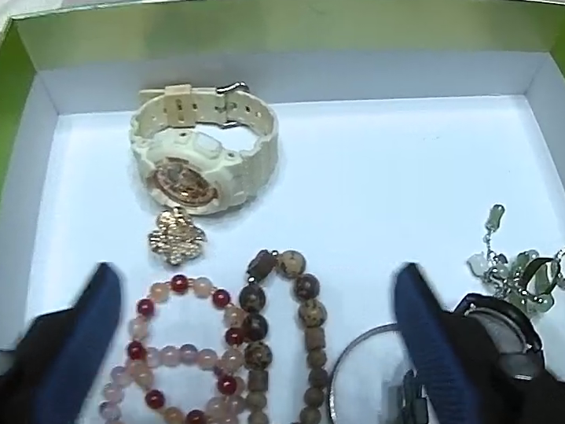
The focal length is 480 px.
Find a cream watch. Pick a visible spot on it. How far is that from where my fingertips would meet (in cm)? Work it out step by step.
Where the fingertips would meet: at (254, 269), depth ≈ 13.1 cm
Cream watch: at (187, 168), depth ≈ 19.2 cm
Forward = object depth − fingertip depth = 19.2 − 13.1 = 6.1 cm
Right of the fingertips ≈ -2.7 cm
Down from the fingertips ≈ -2.5 cm
Straight-line distance = √(forward² + right² + down²) = √(6.1² + (-2.7)² + (-2.5)²) = 7.1 cm
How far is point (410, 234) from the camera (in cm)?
21.2
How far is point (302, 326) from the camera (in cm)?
18.8
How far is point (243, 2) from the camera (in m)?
0.196
